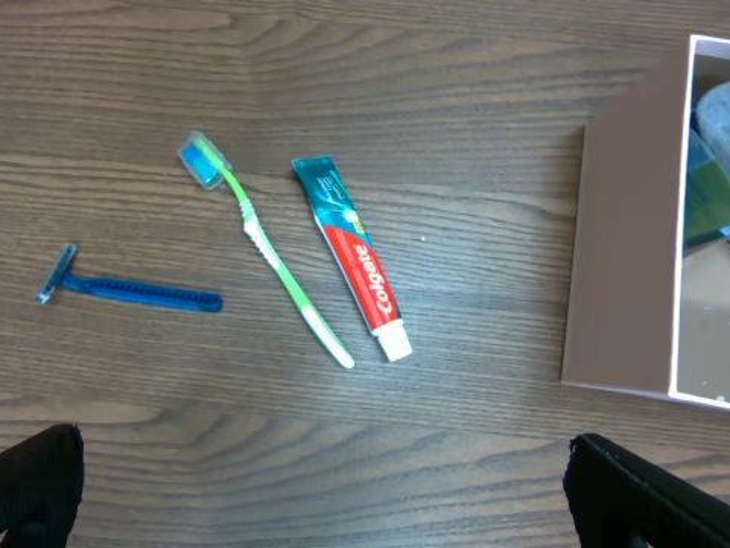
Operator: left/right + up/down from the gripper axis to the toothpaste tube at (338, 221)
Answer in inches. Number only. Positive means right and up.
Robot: (0.3, -1.5)
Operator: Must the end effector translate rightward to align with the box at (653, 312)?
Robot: yep
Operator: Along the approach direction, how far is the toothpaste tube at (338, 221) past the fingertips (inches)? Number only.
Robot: 9.1
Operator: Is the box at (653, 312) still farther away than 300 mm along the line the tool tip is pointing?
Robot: nope
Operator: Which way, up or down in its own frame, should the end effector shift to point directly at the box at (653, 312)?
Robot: down
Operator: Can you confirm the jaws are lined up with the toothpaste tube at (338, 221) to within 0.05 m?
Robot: yep
